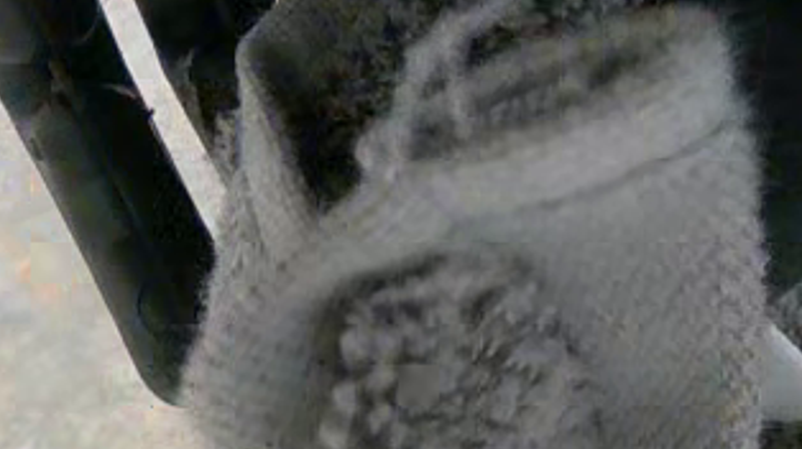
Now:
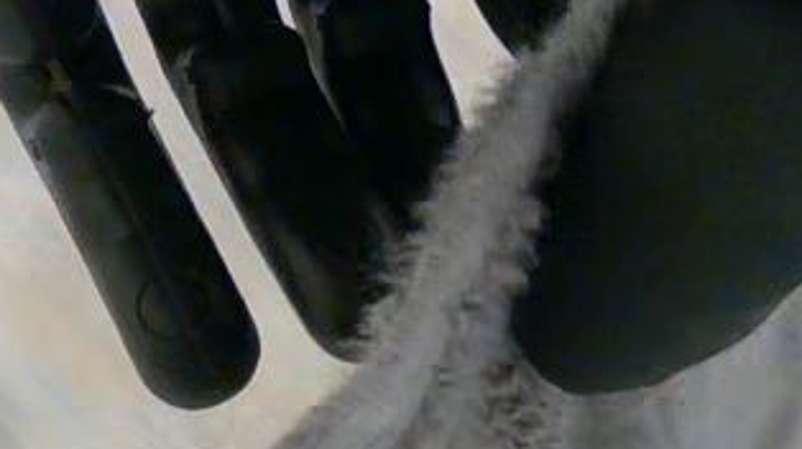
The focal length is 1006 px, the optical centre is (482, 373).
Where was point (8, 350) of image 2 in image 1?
out of view
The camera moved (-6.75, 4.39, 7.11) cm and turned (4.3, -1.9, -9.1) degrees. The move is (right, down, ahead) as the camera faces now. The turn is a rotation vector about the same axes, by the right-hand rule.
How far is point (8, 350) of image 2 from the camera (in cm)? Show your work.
Match in image 1: out of view, so can't triangulate
Depth ≈ 56.3 cm
